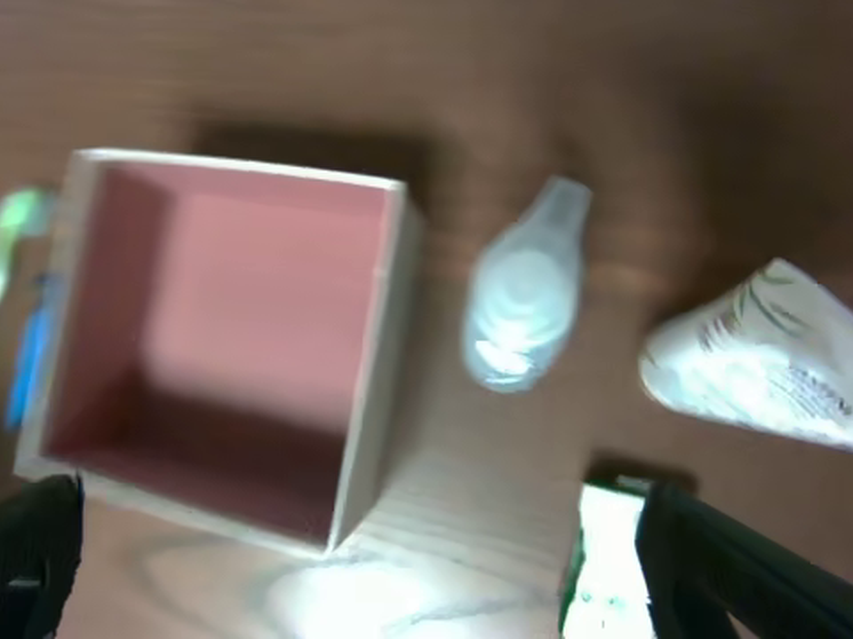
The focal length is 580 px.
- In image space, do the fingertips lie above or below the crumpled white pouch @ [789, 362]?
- below
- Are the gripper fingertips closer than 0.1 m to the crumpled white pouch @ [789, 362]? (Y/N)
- N
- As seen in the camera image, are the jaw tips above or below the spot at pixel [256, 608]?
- above
